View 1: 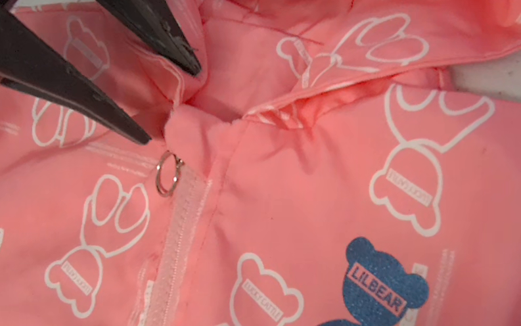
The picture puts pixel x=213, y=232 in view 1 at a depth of 20.0 centimeters.
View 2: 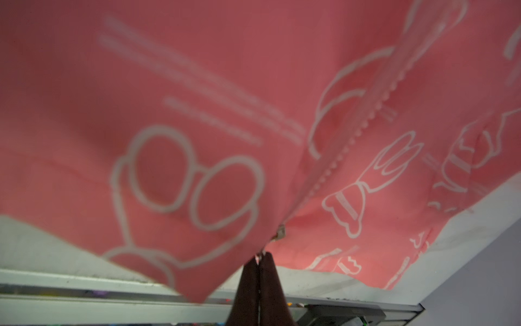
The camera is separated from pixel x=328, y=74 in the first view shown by 20.4 centimeters.
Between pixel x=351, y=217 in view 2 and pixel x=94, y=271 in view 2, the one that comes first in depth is pixel x=94, y=271 in view 2.
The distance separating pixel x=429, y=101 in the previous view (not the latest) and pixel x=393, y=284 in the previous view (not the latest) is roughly 7.3 centimeters.
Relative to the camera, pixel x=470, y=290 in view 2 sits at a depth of 37.6 centimeters.
